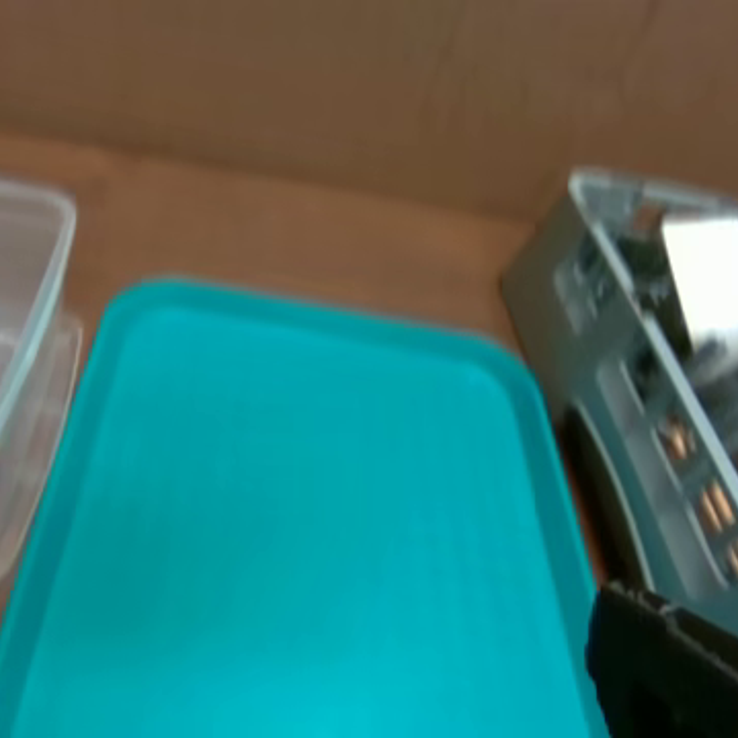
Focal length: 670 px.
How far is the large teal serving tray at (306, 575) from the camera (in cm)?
38.1
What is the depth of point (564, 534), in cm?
38.9
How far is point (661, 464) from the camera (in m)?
0.370
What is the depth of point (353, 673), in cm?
32.2
